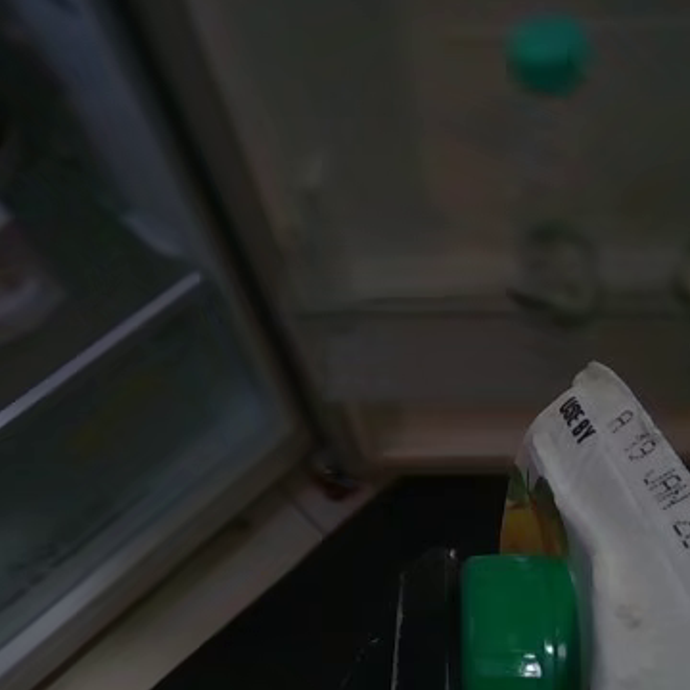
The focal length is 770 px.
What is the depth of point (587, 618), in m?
0.080
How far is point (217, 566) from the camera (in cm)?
81.1
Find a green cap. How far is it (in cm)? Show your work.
Location: (545, 45)
Edges: (506, 55), (587, 55)
Size in pixels = 587 − 506 = 81 px
Actual size ≈ 3.4 cm
Depth = focal length × actual size / size in pixels = 770 × 3.4 / 81 = 32.3 cm
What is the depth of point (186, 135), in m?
0.431
